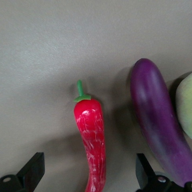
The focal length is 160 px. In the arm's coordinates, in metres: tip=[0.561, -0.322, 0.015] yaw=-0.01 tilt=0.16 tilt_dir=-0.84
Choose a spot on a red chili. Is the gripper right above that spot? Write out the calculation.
Red chili: at (90, 138)
Going straight down, the gripper lands at: (90, 155)
Gap right in the image ≈ 0.001 m
Gap up in the image ≈ 0.020 m
Image right, in the arm's axes = (cos(yaw), sin(yaw)) = (cos(-0.01), sin(-0.01)) = (1.000, -0.010)
Image up, in the arm's axes = (-sin(yaw), cos(yaw)) = (0.010, 1.000)
Move = gap right × image right + gap up × image up = 0.001 × (1.000, -0.010) + 0.020 × (0.010, 1.000) = (0.001, 0.020) m
New position = tip + move = (0.561, -0.322) + (0.001, 0.020) = (0.562, -0.302) m
Length of the move = √(0.001² + 0.020²) = 0.02002 m
Lined up (within 0.02 m)? 0.02002 ≥ 0.02, so no
